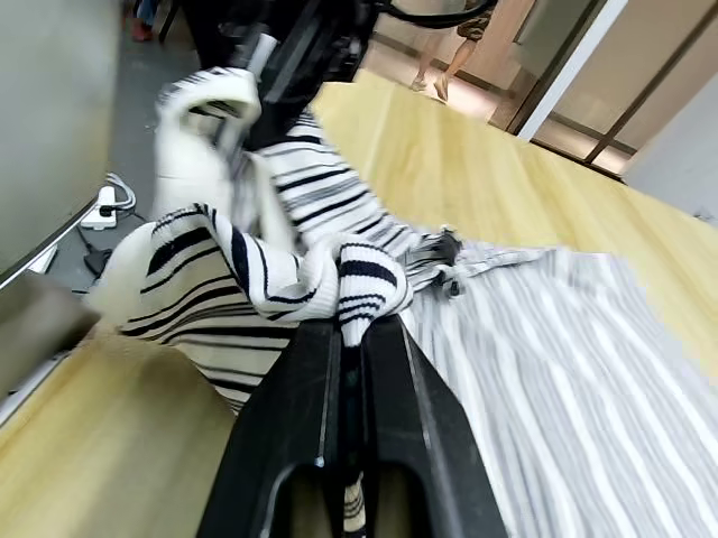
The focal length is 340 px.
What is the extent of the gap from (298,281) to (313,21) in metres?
0.13

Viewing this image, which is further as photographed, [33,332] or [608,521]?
[608,521]

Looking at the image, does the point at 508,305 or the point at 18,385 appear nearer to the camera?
the point at 18,385

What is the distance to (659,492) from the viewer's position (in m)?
0.18

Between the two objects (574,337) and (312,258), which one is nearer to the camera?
(312,258)

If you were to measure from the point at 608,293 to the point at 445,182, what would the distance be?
7.69 inches

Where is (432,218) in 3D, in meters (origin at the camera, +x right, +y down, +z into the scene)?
(0.069, -0.066, 0.317)

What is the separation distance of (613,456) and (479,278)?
137 millimetres

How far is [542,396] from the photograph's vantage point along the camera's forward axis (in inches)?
8.03

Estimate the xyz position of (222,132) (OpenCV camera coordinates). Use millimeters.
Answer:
(-53, -61, 133)

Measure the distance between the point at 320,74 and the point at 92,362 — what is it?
156mm

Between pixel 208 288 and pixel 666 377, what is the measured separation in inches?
12.89

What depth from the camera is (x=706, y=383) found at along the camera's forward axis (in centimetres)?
26.9

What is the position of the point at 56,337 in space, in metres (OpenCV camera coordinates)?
(-0.119, 0.020, 0.134)

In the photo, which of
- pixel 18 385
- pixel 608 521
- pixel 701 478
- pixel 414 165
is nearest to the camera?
pixel 18 385

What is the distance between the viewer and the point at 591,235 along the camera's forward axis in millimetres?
415

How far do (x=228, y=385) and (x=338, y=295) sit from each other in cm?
7.7

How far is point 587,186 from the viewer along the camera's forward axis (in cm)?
54.6

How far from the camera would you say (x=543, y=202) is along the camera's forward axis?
1.438 ft

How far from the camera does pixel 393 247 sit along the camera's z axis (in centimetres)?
23.7

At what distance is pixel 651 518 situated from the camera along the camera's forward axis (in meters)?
0.17

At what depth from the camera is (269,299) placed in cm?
8.3

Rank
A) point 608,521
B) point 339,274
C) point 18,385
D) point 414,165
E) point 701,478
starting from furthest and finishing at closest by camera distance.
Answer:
point 414,165 > point 701,478 > point 608,521 > point 18,385 > point 339,274
